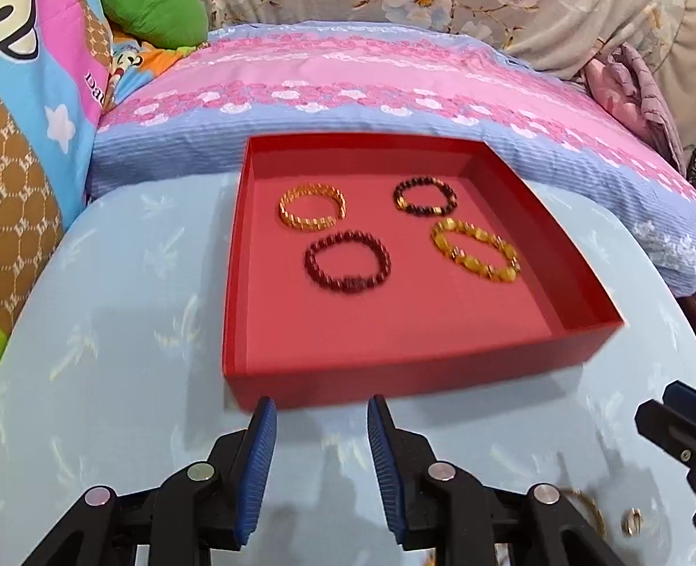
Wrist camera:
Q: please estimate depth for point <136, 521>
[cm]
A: about 5.6 cm
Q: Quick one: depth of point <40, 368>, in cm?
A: about 17.2 cm
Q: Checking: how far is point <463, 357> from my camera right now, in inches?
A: about 6.4 in
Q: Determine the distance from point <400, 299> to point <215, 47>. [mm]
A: about 798 mm
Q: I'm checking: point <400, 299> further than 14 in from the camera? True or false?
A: false
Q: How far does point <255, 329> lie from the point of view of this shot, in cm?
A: about 21.4 cm
